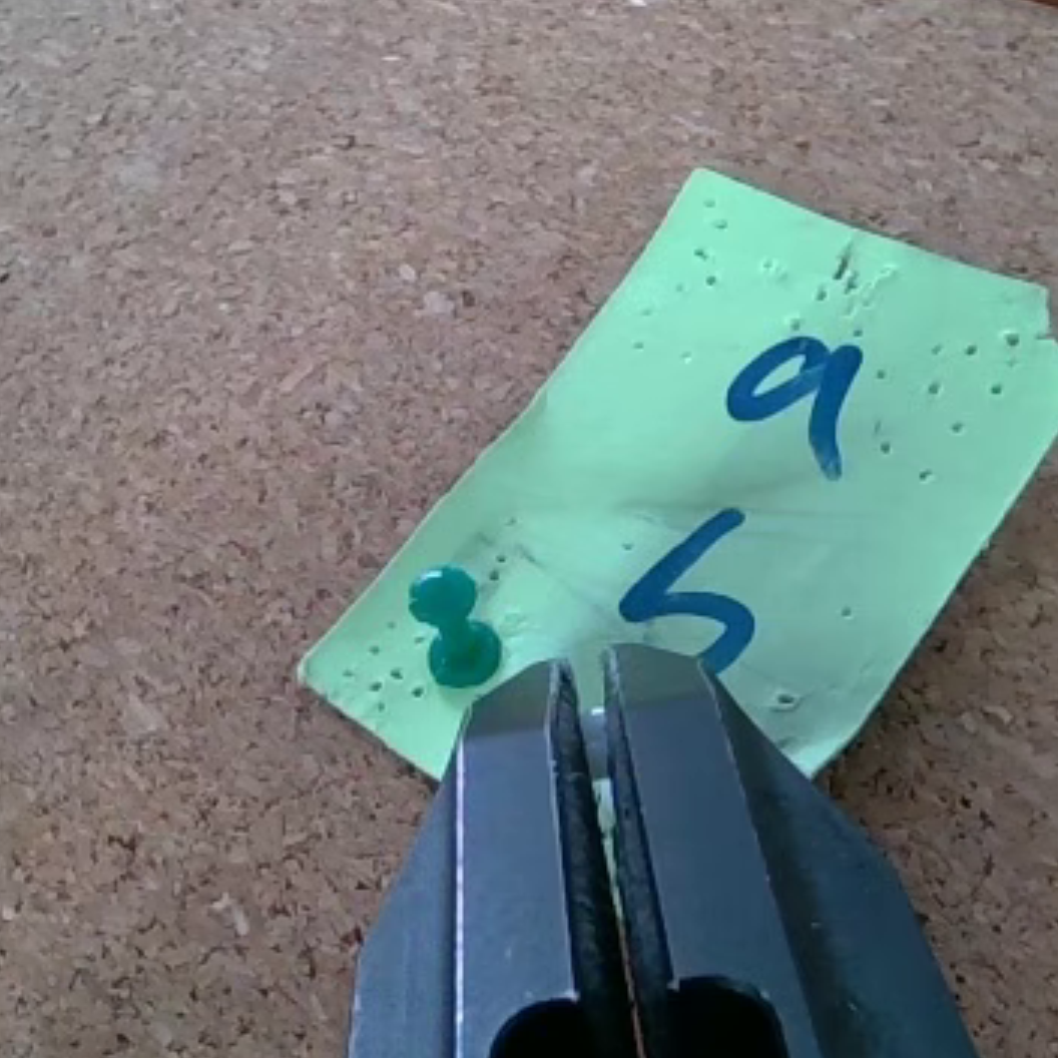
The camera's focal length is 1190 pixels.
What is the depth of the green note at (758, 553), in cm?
14.1
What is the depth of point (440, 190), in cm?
16.1
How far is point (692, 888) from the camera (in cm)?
6.7
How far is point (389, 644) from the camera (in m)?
0.132
